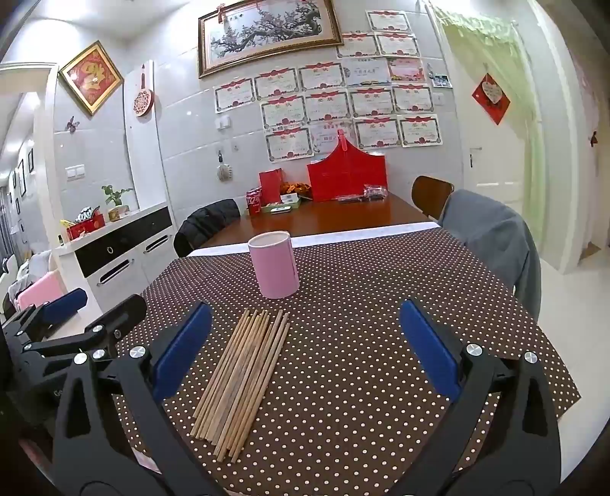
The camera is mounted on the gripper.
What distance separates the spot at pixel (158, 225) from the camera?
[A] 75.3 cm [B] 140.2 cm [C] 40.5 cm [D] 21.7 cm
B
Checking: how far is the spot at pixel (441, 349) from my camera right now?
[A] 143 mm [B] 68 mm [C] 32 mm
B
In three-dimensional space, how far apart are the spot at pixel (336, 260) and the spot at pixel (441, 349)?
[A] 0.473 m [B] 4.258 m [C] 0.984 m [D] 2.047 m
A
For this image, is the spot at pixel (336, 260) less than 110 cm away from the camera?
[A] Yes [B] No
A
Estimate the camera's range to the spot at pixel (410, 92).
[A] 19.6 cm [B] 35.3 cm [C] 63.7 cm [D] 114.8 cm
D
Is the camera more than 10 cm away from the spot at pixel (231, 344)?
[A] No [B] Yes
B
